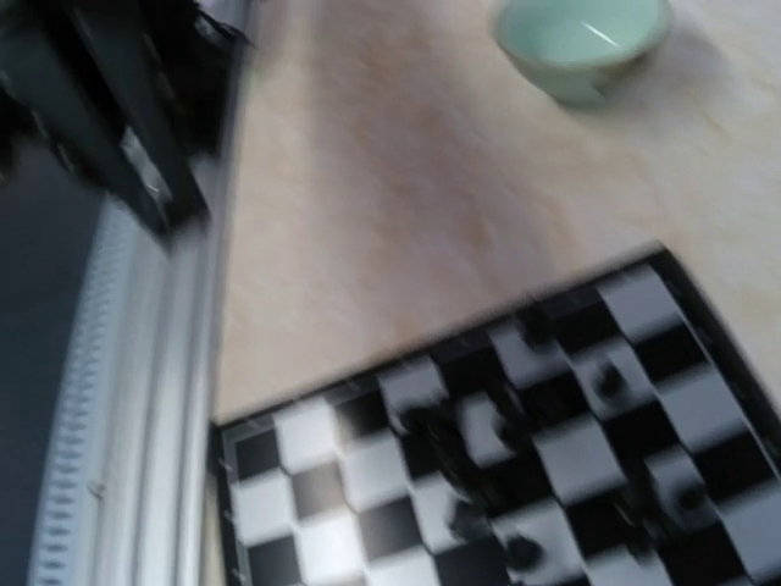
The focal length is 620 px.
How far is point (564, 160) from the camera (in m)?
0.404
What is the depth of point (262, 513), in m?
0.314
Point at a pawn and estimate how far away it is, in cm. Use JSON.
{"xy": [525, 552], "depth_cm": 26.1}
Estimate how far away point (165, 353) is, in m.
0.419
